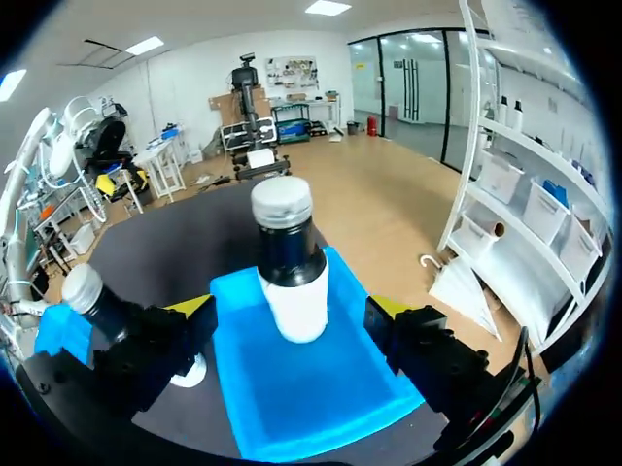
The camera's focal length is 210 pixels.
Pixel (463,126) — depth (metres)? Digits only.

1.982

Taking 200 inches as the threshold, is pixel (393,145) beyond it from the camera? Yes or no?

no

